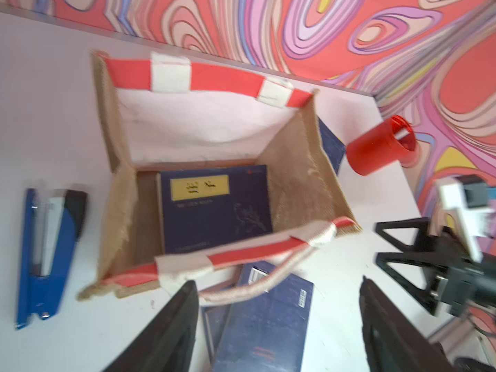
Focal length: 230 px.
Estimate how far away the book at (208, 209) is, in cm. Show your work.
Real size ≈ 18.0 cm
Edges: (161, 213), (269, 205)
Apparent size = √((269 − 161)² + (213 − 205)²) = 108 px
Distance from the camera = focal length × real size ÷ apparent size = 230 × 18.0 ÷ 108 = 38.3 cm
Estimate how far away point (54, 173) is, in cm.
34.0
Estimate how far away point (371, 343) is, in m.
0.08
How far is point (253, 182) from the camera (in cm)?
43.2
